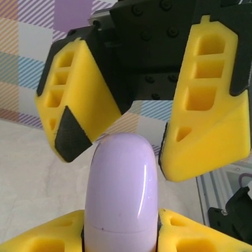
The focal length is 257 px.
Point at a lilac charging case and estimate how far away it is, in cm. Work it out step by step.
Location: (119, 207)
Edge pixels: (85, 209), (158, 209)
Size in pixels = 158 - 85 = 73 px
Real size ≈ 1.9 cm
Depth = focal length × real size / size in pixels = 257 × 1.9 / 73 = 6.7 cm
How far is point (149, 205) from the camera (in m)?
0.065
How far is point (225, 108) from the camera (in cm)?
8.9
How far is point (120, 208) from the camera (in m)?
0.062
